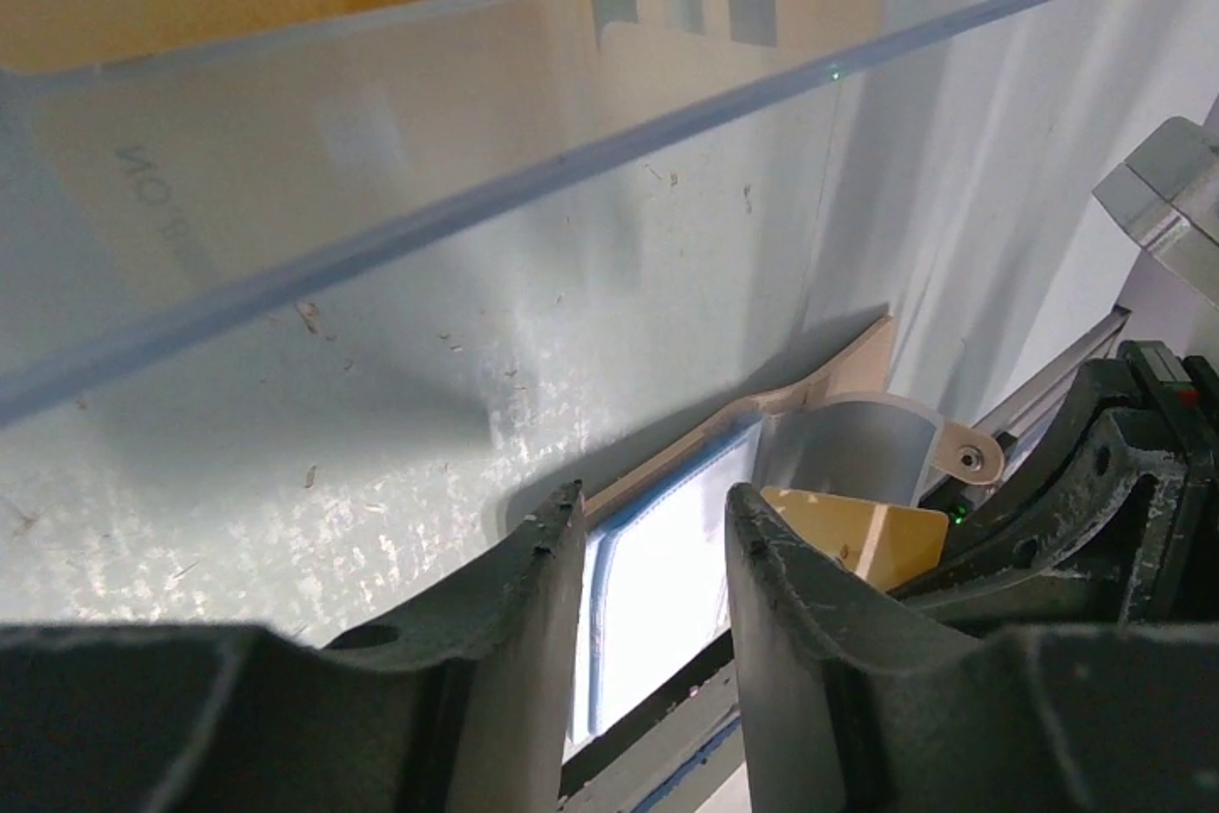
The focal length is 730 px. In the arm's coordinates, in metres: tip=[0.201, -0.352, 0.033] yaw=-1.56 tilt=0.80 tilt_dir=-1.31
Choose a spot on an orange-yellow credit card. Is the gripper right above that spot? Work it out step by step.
Orange-yellow credit card: pixel (36, 34)
Going straight down, the gripper lands at: (574, 441)
Gap right in the image ≈ -0.059 m
Gap up in the image ≈ 0.094 m
Image right, in the arm's axes = (cos(yaw), sin(yaw)) = (cos(-1.56), sin(-1.56)) = (0.011, -1.000)
Image up, in the arm's axes = (-sin(yaw), cos(yaw)) = (1.000, 0.011)
Move = gap right × image right + gap up × image up = -0.059 × (0.011, -1.000) + 0.094 × (1.000, 0.011) = (0.093, 0.060) m
Goal = tip + move = (0.201, -0.352) + (0.093, 0.060) = (0.294, -0.292) m
Length of the move = √(0.093² + 0.060²) = 0.111 m
Lined up (within 0.02 m)? 0.111 ≥ 0.02, so no
